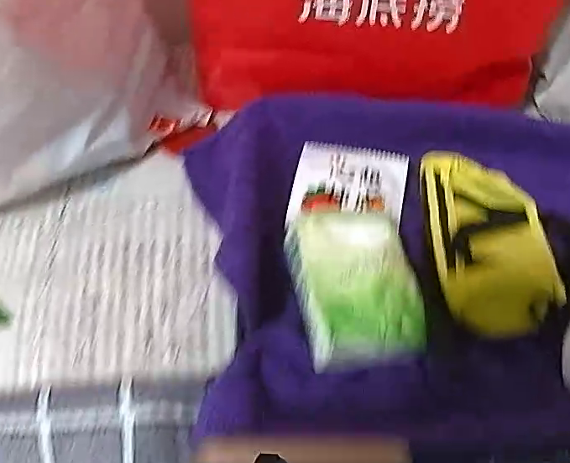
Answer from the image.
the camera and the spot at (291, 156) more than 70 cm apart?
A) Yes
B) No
B) No
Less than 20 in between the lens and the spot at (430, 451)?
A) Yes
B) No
A) Yes
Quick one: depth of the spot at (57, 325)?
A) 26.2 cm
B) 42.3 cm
A) 26.2 cm
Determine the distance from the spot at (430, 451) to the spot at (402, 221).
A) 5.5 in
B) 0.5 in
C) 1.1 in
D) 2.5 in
A) 5.5 in
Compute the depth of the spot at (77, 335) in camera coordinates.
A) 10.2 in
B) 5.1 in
A) 10.2 in
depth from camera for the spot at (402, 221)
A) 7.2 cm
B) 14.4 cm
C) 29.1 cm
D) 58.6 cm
C) 29.1 cm
